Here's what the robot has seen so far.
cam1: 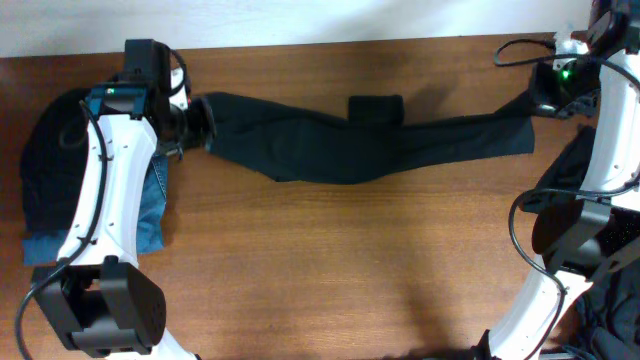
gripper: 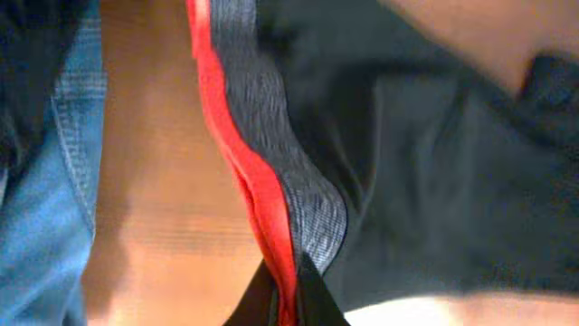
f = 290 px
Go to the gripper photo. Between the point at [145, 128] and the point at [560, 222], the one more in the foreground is the point at [145, 128].
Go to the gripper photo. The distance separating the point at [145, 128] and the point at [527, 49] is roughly 401 mm.
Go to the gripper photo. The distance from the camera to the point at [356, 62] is 283 mm.
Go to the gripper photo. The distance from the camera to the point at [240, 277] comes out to 281 mm.
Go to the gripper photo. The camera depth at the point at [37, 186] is 203 mm.
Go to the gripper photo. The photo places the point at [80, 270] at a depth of 225 mm.
